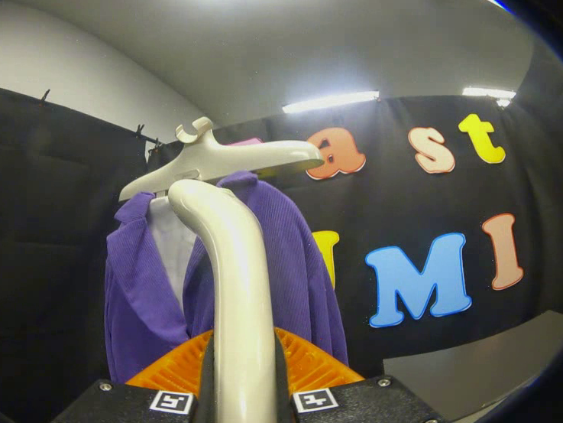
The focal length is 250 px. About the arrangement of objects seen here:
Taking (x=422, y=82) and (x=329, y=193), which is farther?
(x=422, y=82)

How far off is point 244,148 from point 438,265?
2.450 ft

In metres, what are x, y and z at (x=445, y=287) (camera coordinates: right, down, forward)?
(0.564, 0.275, 0.672)

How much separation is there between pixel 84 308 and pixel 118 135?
0.930m

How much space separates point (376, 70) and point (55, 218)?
2.985m

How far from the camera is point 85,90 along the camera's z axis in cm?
112.8

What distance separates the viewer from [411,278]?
723 mm

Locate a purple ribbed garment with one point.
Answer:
(296,271)

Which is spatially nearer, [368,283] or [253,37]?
[368,283]

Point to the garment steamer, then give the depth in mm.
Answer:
(239, 295), 113 mm

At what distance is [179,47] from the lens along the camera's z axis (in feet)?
5.521

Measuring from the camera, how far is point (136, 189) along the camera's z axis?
380 mm

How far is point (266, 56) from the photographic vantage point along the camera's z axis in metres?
1.996

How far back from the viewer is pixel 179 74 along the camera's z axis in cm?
208.9

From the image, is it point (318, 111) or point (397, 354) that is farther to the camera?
point (318, 111)

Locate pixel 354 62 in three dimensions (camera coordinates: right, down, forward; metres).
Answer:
(0.813, -1.740, 2.063)

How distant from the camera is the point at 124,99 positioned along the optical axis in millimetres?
1528

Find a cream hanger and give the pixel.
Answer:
[218,159]

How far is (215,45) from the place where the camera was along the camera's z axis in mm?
1754

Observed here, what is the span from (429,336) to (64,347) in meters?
1.215
